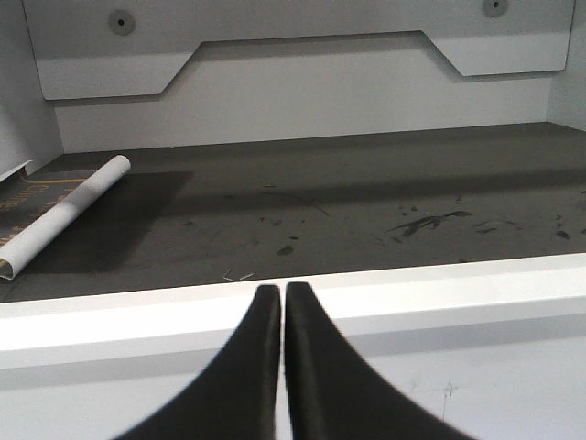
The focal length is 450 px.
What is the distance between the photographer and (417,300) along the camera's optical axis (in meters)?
0.40

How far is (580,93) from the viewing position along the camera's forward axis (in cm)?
106.5

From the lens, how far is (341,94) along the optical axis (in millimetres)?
1099

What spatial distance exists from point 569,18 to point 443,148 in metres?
0.47

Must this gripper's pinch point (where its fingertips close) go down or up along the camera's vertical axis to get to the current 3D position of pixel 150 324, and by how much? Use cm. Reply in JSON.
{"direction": "down", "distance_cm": 7.5}

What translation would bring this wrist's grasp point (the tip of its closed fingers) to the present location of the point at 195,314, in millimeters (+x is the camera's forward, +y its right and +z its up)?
(266, -76, -69)

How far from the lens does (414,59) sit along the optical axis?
108.1 centimetres

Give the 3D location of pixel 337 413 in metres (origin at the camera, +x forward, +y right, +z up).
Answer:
(0.063, 0.007, -0.030)

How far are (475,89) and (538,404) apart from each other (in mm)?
857

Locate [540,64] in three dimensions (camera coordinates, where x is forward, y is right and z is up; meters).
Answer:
(1.097, 0.621, 0.326)

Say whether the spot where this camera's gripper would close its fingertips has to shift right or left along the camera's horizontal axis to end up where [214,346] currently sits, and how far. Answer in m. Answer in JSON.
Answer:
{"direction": "left", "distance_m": 0.059}

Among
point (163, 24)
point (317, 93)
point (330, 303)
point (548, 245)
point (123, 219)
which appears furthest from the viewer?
point (317, 93)

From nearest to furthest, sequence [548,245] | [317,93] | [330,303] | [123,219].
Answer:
[330,303]
[548,245]
[123,219]
[317,93]

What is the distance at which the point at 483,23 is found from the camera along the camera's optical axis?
105.1 cm

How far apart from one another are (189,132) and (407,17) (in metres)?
0.58

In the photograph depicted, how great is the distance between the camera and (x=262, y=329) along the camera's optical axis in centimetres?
9.0

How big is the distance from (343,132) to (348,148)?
0.14 meters

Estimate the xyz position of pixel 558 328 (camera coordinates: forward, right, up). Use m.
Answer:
(0.418, 0.254, -0.119)

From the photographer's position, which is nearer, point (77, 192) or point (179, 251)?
point (179, 251)

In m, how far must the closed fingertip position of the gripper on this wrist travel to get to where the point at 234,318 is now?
0.28

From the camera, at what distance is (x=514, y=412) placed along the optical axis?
0.44 meters

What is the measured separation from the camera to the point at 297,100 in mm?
1094

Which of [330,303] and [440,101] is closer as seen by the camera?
[330,303]

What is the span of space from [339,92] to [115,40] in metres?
0.52

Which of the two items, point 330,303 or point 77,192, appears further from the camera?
point 77,192

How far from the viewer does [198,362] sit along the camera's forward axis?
0.39 m

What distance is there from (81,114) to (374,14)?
0.71m
